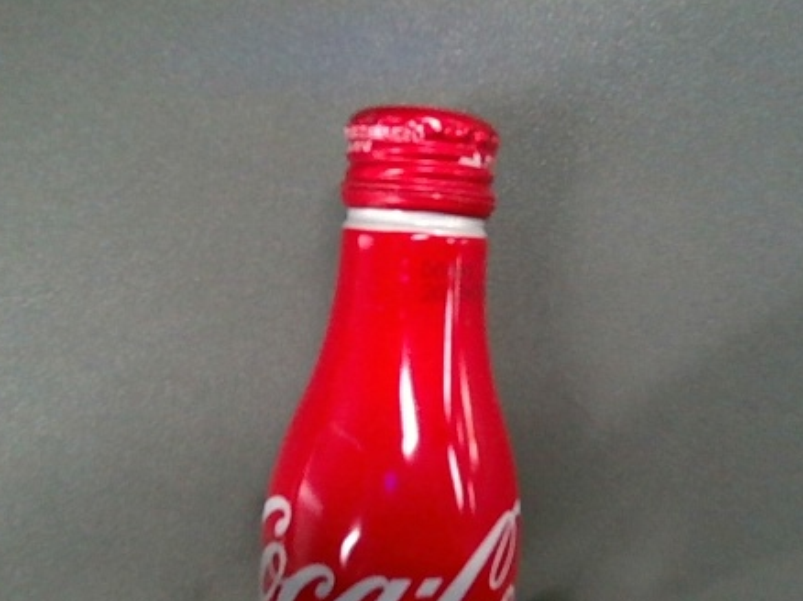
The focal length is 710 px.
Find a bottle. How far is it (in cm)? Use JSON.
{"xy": [391, 510], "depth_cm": 12.2}
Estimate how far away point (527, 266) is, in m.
0.16
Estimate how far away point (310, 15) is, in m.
0.15
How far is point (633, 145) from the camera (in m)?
0.15
